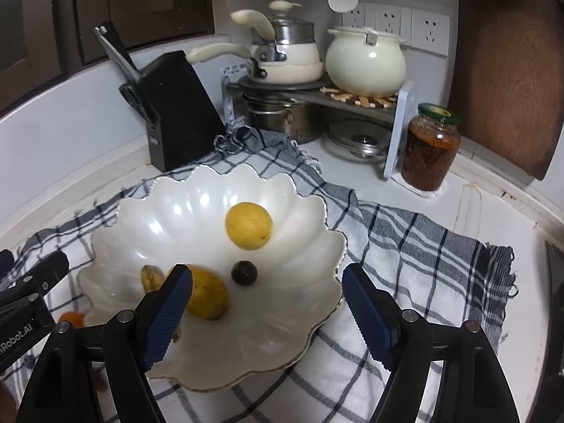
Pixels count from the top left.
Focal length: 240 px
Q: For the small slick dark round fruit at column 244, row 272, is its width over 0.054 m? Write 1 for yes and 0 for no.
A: 0
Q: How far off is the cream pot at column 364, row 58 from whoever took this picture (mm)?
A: 338 mm
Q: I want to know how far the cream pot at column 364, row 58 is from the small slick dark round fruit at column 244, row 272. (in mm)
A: 384 mm
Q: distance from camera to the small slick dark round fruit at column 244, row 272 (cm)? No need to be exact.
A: 25 cm
